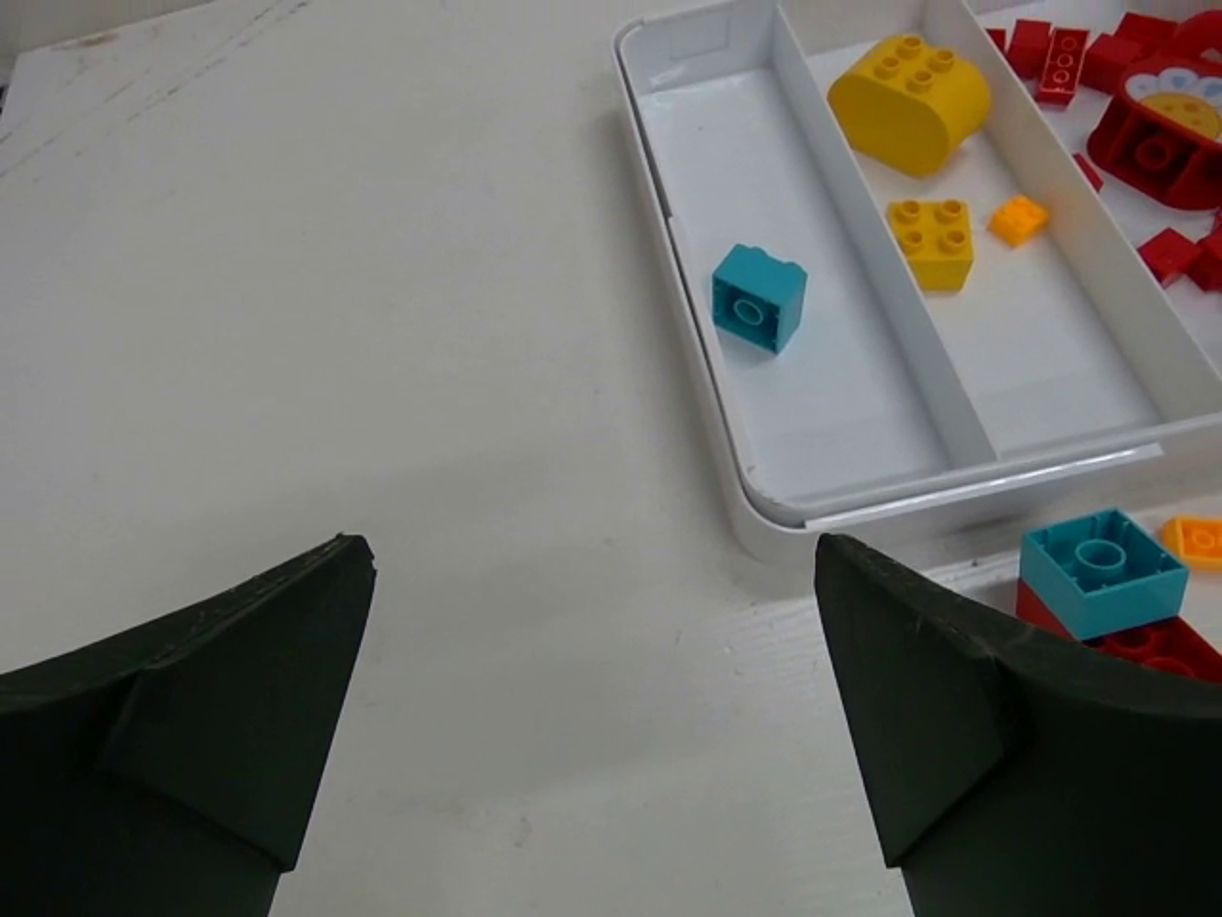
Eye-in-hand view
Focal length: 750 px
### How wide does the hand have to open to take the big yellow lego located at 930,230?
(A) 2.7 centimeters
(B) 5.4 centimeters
A

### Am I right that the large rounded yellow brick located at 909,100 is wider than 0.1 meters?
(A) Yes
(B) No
B

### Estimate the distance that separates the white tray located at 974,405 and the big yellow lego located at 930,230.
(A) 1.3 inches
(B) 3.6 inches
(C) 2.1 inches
B

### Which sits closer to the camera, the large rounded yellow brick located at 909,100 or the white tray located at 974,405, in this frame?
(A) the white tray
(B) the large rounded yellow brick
A

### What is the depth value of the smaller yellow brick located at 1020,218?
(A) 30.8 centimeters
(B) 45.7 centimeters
A

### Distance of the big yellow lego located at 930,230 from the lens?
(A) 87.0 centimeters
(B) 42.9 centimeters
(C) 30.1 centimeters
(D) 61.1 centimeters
C

